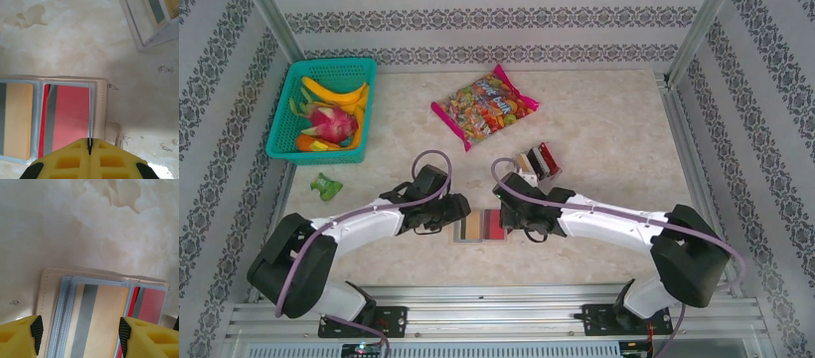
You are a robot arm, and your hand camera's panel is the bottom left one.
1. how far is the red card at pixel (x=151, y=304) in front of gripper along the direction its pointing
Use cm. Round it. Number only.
6
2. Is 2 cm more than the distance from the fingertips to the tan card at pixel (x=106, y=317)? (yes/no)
no
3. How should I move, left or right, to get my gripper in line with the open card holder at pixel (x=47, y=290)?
left
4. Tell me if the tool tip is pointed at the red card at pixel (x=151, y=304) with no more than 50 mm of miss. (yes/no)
no
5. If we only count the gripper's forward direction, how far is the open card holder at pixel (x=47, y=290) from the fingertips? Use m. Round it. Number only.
0.02
